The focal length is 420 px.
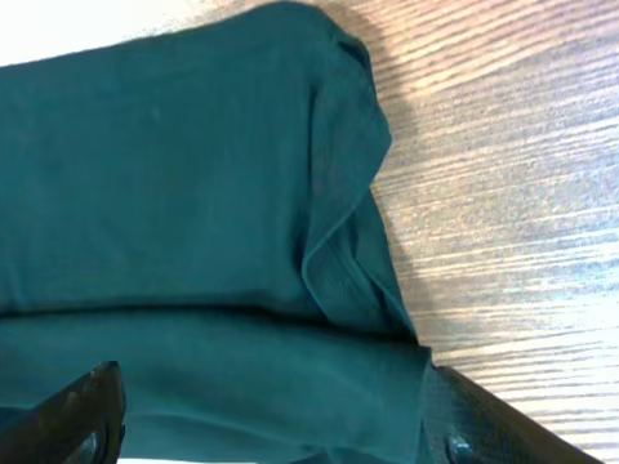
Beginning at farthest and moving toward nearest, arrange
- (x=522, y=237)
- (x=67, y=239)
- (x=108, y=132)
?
(x=67, y=239)
(x=108, y=132)
(x=522, y=237)

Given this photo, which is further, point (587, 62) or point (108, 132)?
point (108, 132)

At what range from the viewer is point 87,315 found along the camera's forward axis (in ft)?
0.798

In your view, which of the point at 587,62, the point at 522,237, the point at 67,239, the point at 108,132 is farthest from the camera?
the point at 67,239

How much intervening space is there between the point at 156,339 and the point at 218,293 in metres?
0.044

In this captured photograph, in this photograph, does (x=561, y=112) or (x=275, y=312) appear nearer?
(x=561, y=112)

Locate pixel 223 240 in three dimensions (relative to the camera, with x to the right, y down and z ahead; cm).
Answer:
(-4.5, 0.4, 21.5)

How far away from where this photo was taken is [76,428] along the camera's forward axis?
0.069 metres

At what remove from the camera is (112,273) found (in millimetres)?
236

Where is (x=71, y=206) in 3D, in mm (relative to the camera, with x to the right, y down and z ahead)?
(-138, -15, 234)

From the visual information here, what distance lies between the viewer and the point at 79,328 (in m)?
0.239

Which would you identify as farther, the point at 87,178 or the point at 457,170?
the point at 87,178

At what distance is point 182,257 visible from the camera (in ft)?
0.732

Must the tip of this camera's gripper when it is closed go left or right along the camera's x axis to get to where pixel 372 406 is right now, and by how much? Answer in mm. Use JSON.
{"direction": "right", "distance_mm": 36}

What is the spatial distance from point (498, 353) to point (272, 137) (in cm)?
14.8

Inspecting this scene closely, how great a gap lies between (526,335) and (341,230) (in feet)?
0.321

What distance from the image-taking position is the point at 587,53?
16.6cm

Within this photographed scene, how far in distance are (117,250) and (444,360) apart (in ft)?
0.605

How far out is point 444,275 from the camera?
199 millimetres

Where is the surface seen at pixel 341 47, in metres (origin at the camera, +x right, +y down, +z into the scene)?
(0.013, -0.079, 0.179)

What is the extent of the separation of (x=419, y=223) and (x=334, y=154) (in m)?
0.051

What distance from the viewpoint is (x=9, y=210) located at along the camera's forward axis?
0.803ft

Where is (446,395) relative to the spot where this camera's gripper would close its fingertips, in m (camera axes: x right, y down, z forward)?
(0.034, -0.002, -0.009)

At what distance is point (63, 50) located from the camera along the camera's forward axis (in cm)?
21.6

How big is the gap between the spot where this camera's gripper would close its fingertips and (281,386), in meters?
0.122

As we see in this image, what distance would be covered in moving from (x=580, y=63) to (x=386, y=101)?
7.4 centimetres

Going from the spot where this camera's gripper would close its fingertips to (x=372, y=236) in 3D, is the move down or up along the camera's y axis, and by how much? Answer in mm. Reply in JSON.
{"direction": "up", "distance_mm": 32}
